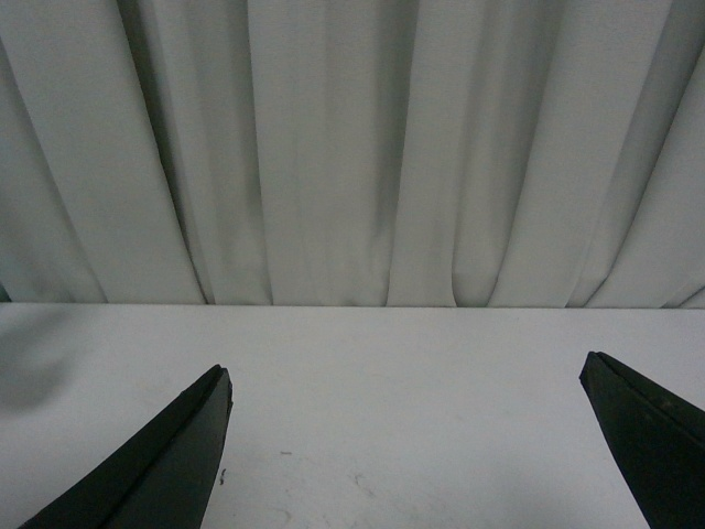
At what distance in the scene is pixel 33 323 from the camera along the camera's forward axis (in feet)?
1.750

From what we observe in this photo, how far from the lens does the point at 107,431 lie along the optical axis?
0.397 metres

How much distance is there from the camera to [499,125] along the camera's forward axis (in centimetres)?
41.3

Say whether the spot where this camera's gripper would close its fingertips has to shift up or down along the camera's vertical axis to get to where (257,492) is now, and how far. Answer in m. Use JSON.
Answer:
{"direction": "down", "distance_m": 0.153}

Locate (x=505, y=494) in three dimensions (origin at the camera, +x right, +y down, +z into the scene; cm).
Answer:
(12.0, 17.7, 34.2)

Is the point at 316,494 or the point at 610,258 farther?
the point at 610,258

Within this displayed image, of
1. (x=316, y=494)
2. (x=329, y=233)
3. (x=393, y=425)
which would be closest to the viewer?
(x=316, y=494)

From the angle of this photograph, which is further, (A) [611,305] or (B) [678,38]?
(A) [611,305]

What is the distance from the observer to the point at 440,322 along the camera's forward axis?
1.745ft

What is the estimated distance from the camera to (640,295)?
1.746 feet

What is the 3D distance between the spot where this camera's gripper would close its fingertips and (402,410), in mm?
338

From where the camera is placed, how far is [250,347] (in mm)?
494

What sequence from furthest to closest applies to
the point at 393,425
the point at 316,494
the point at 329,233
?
the point at 329,233, the point at 393,425, the point at 316,494

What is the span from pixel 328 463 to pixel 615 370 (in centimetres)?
32.4

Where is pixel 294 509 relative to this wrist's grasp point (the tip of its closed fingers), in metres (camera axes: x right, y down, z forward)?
(-0.052, 0.160, 0.231)

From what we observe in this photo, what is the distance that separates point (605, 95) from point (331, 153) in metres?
0.245

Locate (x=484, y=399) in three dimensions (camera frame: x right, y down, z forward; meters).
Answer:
(0.128, 0.127, 0.428)

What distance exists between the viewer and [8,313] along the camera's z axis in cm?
55.1

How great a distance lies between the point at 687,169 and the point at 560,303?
0.196m

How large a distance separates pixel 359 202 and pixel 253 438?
24.8cm

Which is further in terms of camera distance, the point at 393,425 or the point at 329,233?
the point at 329,233

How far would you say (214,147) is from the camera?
1.395ft

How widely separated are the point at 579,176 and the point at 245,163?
0.328 m

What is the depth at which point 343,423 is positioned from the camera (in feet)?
1.321

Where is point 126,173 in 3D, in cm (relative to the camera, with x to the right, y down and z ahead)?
(-22.9, -9.7, 44.0)

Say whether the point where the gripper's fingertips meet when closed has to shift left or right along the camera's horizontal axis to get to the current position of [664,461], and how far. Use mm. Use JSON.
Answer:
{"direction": "right", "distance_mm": 45}

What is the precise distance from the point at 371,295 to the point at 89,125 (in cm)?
34.7
